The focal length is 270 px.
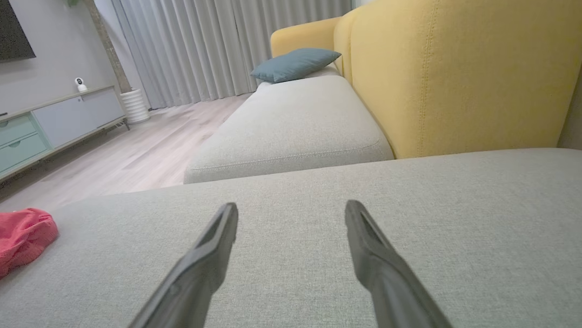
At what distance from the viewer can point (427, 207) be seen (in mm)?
314

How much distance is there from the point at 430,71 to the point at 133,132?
3.007 meters

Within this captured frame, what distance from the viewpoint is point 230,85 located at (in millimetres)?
3823

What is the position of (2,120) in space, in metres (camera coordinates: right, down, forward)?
(-1.999, -0.305, 1.761)

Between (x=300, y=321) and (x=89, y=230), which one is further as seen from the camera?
(x=89, y=230)

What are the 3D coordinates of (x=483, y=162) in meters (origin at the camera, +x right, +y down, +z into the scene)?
(0.299, -0.003, 0.411)

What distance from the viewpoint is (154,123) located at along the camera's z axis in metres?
3.109

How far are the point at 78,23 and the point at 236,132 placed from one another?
3.314 m

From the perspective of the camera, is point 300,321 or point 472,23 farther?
point 472,23

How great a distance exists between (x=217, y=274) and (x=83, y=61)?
12.365 feet

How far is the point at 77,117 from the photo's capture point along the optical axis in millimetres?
2343

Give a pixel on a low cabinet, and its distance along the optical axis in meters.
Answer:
[23, 135], 1.883 meters

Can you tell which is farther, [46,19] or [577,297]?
[46,19]

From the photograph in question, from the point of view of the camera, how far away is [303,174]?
0.465 m

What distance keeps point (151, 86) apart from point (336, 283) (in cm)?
438.5

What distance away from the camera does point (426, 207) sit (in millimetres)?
314

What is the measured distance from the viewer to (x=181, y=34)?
3593mm

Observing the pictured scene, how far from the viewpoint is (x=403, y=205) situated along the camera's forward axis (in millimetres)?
324
